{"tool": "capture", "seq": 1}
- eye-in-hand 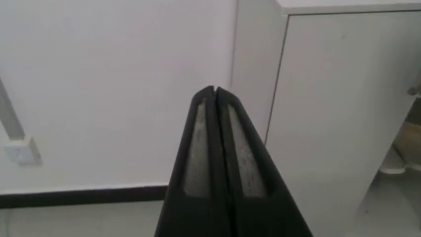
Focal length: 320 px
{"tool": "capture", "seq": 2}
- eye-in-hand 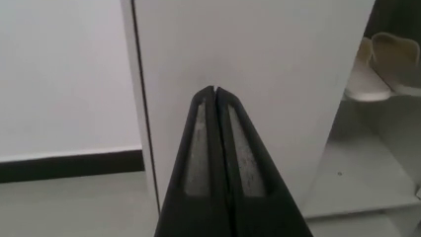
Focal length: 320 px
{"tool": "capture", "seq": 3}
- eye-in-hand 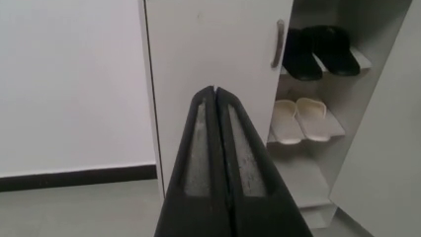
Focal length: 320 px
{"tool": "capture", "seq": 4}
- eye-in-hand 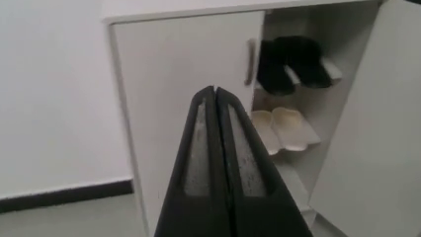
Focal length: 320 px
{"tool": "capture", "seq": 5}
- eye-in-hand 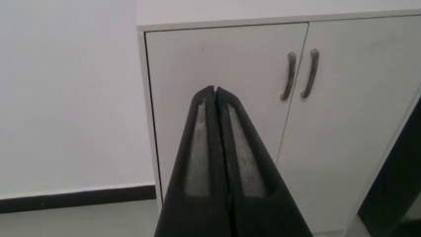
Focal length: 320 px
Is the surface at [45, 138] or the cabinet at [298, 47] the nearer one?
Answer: The cabinet at [298, 47].
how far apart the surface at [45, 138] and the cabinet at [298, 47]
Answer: Approximately 66.1 cm.
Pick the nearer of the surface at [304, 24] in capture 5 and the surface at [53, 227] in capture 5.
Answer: The surface at [304, 24] in capture 5.
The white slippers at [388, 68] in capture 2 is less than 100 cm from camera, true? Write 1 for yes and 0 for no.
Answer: 1
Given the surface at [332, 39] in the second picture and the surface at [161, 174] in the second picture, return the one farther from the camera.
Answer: The surface at [161, 174] in the second picture.
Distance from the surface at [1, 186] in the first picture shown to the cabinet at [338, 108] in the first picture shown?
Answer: Approximately 89.8 cm.
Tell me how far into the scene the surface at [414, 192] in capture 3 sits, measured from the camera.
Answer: Approximately 66.3 cm.
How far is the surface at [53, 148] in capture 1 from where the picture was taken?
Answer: Approximately 81.0 cm.
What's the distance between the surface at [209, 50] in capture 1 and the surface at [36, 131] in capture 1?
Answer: Approximately 46.7 cm.
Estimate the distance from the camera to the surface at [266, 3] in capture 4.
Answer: Approximately 45.3 cm.
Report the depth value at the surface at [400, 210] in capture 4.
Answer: Approximately 66.6 cm.
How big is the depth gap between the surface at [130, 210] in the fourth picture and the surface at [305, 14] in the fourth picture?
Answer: Approximately 20.5 cm.
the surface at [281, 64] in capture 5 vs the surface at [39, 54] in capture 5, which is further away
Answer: The surface at [39, 54] in capture 5.
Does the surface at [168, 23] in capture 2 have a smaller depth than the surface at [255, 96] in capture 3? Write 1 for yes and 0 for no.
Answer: 1
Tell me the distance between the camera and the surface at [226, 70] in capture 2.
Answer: Approximately 31.0 cm.
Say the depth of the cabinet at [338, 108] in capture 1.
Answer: Approximately 48.9 cm.
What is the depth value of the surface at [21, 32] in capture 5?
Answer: Approximately 62.4 cm.
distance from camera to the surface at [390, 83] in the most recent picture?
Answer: Approximately 53.9 cm.
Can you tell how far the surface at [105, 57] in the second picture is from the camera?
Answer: Approximately 55.6 cm.
